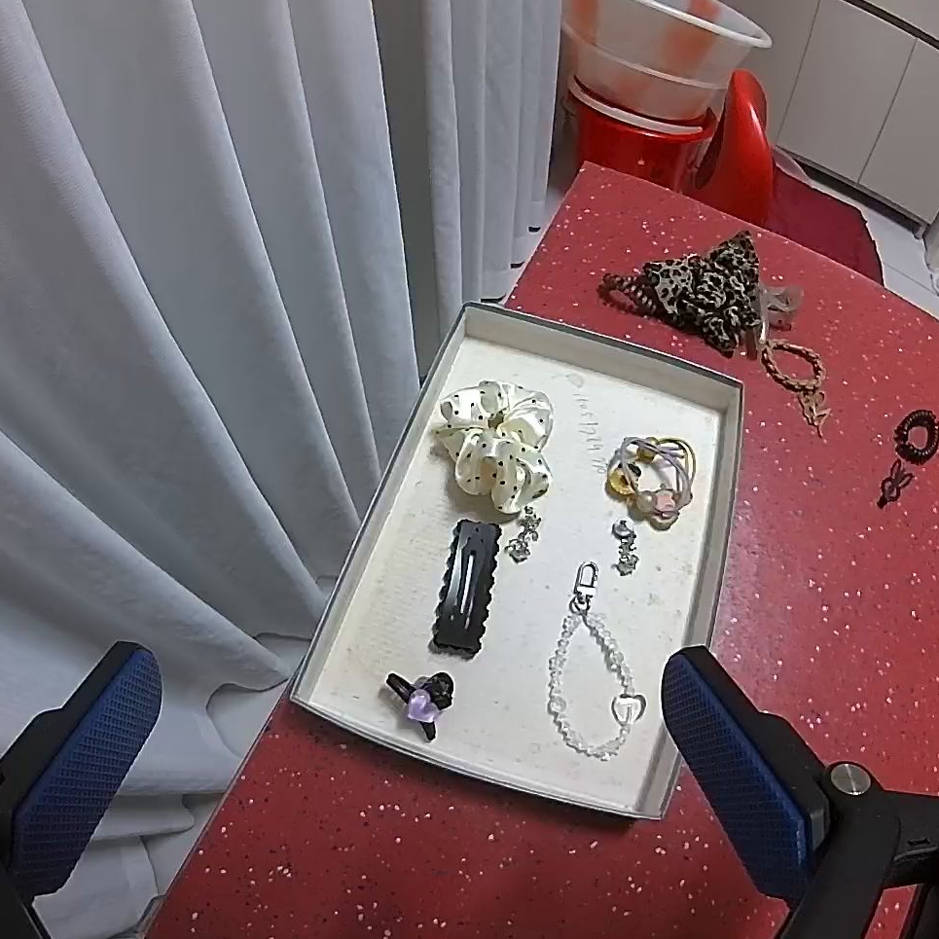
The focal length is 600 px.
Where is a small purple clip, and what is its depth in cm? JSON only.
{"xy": [423, 696], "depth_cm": 30.5}
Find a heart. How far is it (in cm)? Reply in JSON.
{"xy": [630, 707], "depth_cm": 31.1}
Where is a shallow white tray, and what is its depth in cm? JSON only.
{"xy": [704, 589], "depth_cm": 33.3}
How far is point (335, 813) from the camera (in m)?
0.301
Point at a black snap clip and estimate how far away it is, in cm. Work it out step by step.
Location: (465, 589)
Edge pixels: (453, 655), (481, 521)
Span in pixels = sqrt((481 - 453)**2 + (655 - 521)**2) = 137 px
Physical span ~ 8.3 cm
Distance from the camera = focal length * physical span / span in pixels = 600 * 8.3 / 137 = 36.4 cm
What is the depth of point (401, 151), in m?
0.648
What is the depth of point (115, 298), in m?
0.295
